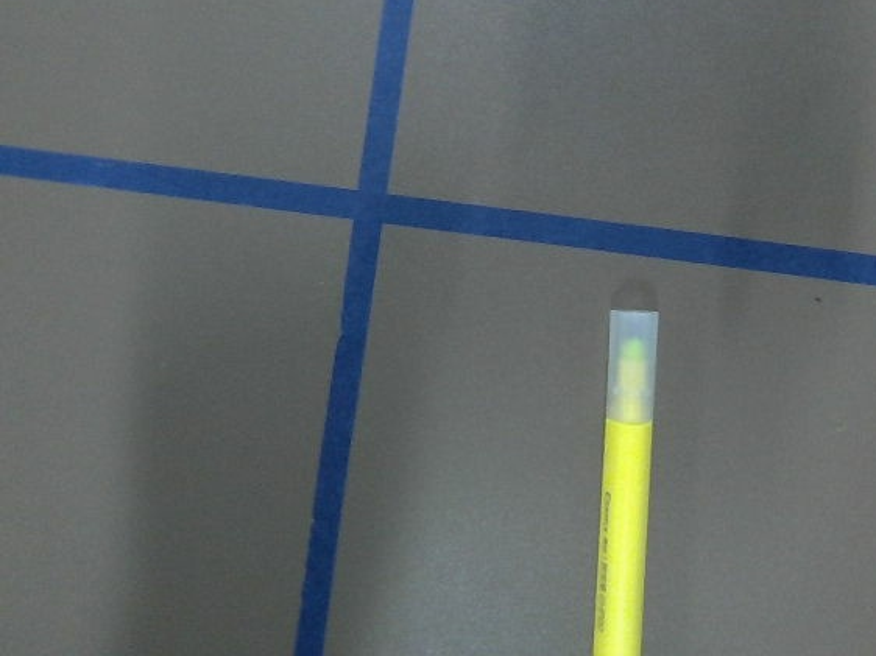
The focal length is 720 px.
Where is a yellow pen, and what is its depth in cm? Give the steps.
Position in the image: (632, 328)
Endpoints: (601, 482), (649, 484)
Span in the image = √((649 - 601)² + (484 - 482)²) = 48 px
Physical span ≈ 1.6 cm
Distance from the camera = focal length · physical span / span in the image = 720 · 1.6 / 48 = 24.0 cm
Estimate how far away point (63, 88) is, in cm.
24.6
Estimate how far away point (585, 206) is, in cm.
24.3
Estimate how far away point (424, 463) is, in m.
0.25
